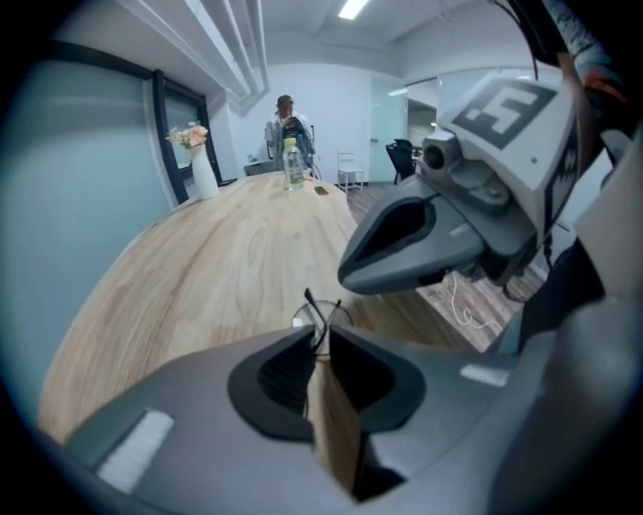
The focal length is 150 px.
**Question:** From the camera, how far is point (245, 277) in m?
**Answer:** ~0.187 m

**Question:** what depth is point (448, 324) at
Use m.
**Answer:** ~0.119 m

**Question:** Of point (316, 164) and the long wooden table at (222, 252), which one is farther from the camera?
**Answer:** point (316, 164)

